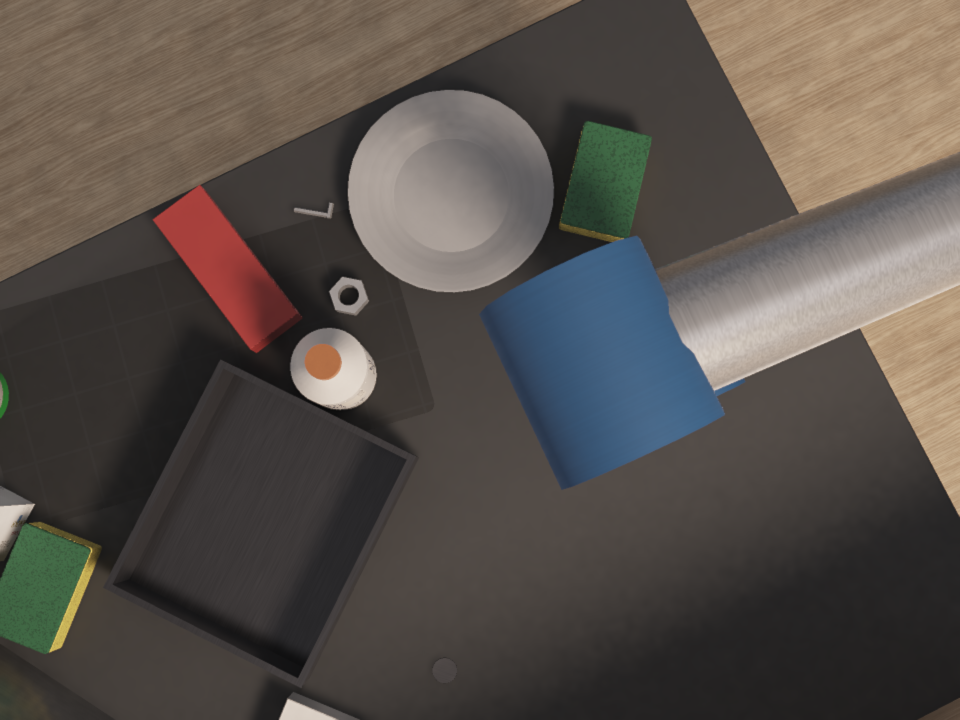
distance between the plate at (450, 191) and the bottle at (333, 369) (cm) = 25
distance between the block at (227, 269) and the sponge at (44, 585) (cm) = 33
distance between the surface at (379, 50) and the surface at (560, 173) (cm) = 95
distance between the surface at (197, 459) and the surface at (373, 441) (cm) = 18
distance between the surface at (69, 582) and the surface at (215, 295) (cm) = 29
